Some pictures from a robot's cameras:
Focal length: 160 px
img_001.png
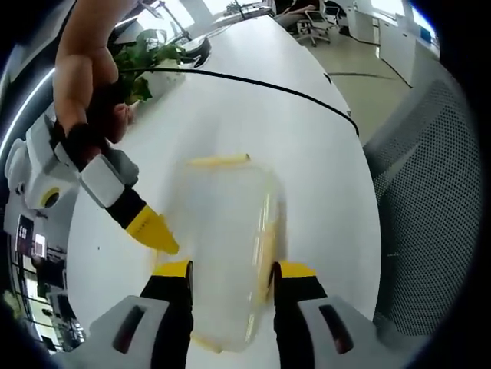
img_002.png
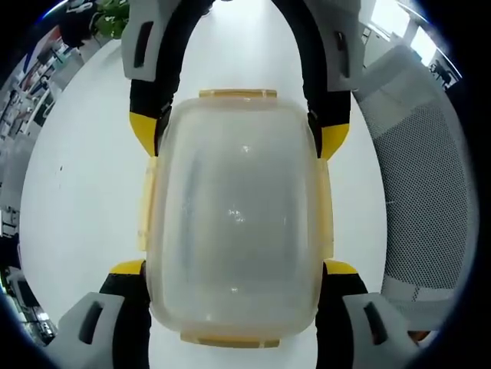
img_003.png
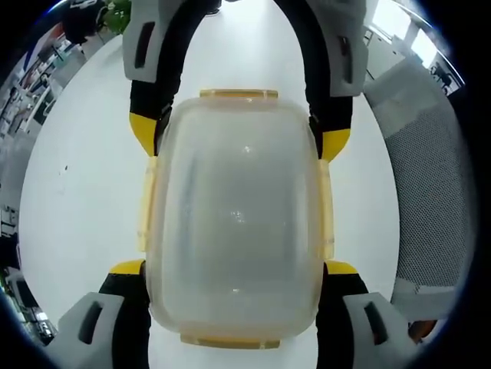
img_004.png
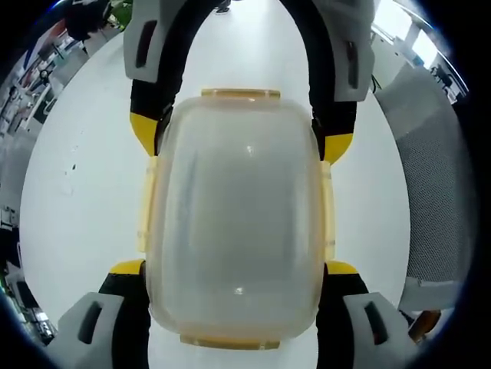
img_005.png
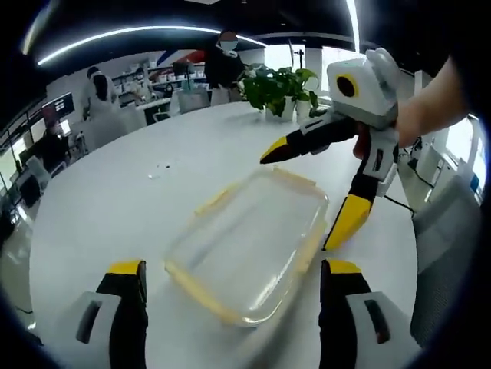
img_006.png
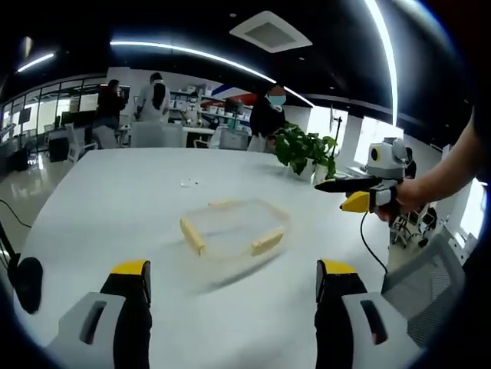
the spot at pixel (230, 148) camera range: 287.8 centimetres
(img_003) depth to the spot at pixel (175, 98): 20.7 centimetres
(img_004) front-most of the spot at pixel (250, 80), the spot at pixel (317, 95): the spot at pixel (317, 95)
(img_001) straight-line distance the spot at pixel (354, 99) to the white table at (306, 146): 150.8 centimetres
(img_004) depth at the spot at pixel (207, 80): 21.3 centimetres
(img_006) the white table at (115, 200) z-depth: 32.2 centimetres
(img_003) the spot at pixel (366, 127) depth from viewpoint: 19.2 centimetres
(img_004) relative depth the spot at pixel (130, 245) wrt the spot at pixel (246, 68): -7.3 centimetres
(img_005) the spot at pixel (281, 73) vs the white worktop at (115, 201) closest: the white worktop at (115, 201)
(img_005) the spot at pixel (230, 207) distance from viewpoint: 26.8 centimetres
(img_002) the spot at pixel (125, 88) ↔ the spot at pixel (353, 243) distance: 47.2 centimetres
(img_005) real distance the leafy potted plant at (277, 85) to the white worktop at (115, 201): 68.3 centimetres
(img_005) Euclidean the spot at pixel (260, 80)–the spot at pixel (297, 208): 58.8 centimetres
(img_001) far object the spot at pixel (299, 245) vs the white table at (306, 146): the white table at (306, 146)
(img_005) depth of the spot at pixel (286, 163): 38.5 centimetres
